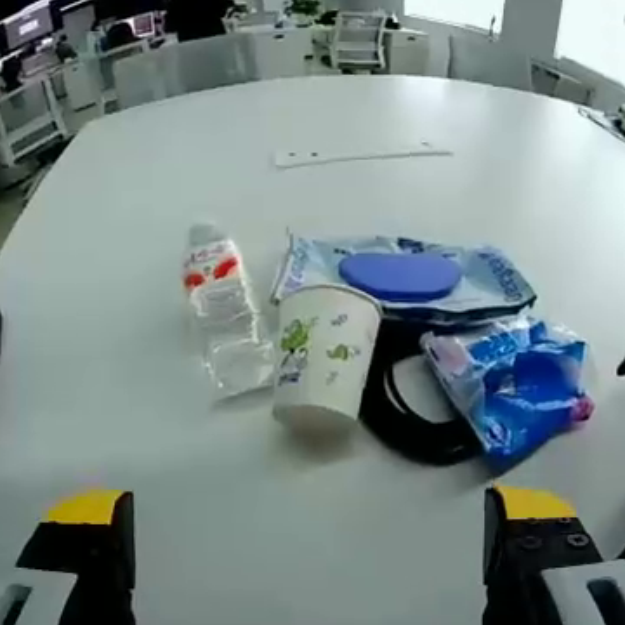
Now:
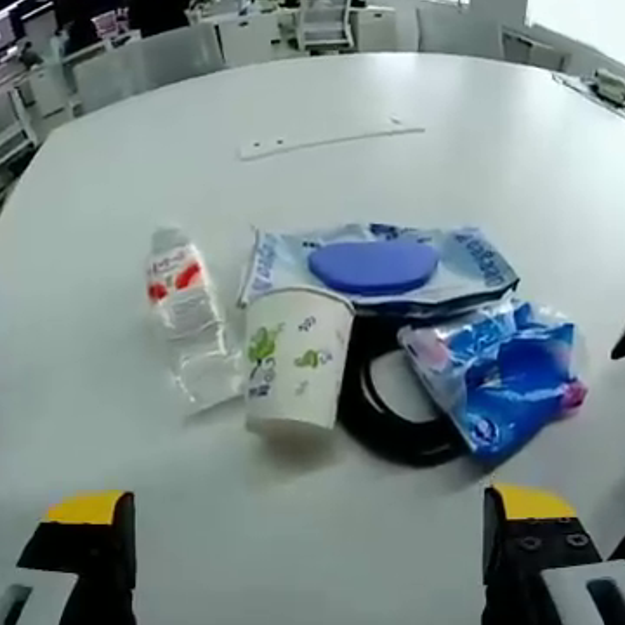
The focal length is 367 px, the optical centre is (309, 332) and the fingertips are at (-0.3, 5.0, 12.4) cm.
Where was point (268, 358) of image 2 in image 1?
[301, 348]
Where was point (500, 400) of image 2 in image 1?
[513, 406]
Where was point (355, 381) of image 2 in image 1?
[378, 380]
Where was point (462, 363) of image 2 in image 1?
[482, 366]
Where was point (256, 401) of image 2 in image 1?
[286, 388]
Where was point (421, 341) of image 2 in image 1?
[442, 346]
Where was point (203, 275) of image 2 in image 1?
[240, 268]
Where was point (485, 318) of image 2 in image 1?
[502, 331]
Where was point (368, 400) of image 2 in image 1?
[390, 399]
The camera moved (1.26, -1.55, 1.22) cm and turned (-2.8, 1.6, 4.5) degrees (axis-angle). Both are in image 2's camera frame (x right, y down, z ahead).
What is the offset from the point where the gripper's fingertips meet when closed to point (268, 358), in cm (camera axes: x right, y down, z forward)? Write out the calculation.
Match in image 1: (301, 348)
Lens distortion: small
Corrected for the turn = (301, 348) rotated by (2.8, -1.6, -4.5) degrees = (291, 331)
Parallax in y = 331 − 358 = -27 px
Pixels from centre = 331 − 332 = -1 px
Depth = (focal length × move down − pixels from centre × move ahead) / parallax = (367 × (-1.55) − (-1) × 1.22) / (-27) = (-568.85 − (-1.22)) / (-27) = -567.63 / (-27) = 21.0 cm
Right of the camera = (x − centre x) × depth / focal length = (268 − 309) × 21.0 / 367 = -2.3 cm
Down from the camera = (y − centre y) × depth / focal length = (358 − 332) × 21.0 / 367 = 1.5 cm
From the fingertips = (right, down, depth) − fingertips = (-2.3, 1.5, 21.0) − (-0.3, 5.0, 12.4) = (-2.0, -3.5, 8.6) cm
Between the fingers? no
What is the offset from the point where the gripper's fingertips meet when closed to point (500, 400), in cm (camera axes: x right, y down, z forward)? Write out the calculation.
Match in image 1: (513, 406)
Lens distortion: noticeable, but triangulation still works here
Corrected for the turn = (513, 406) rotated by (2.8, -1.6, -4.5) degrees = (503, 371)
Parallax in y = 371 − 400 = -29 px
Pixels from centre = 371 − 332 = 39 px
Depth = (focal length × move down − pixels from centre × move ahead) / parallax = (367 × (-1.55) − 39 × 1.22) / (-29) = (-568.85 − 47.58) / (-29) = -616.43 / (-29) = 21.3 cm
Right of the camera ≈ 12.4 cm
Down from the camera ≈ 4.4 cm
From the fingertips = (right, down, depth) − fingertips = (12.4, 4.4, 21.3) − (-0.3, 5.0, 12.4) = (12.7, -0.6, 8.9) cm
Between the fingers? no
